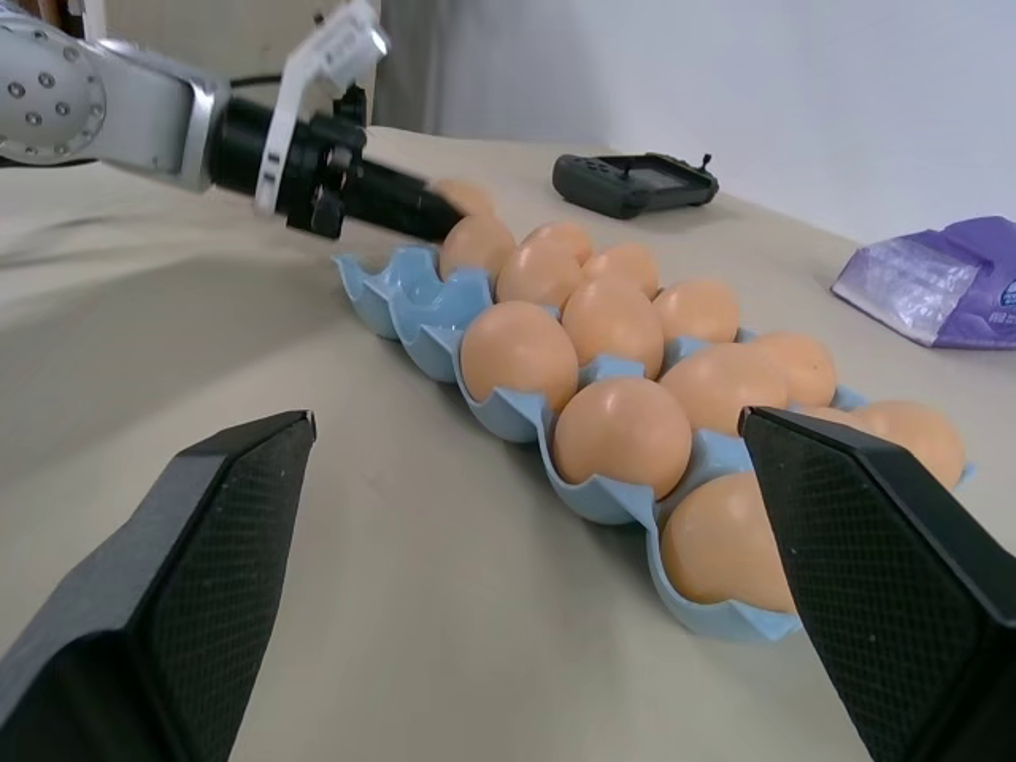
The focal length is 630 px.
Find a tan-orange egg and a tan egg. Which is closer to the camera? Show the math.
Tan-orange egg: at (516, 350), depth: about 22.7 cm
Tan egg: at (623, 429), depth: about 20.1 cm
Depths: 20.1 < 22.7
Answer: tan egg
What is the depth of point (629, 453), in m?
0.198
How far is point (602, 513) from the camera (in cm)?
20.4
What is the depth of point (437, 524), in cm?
20.6
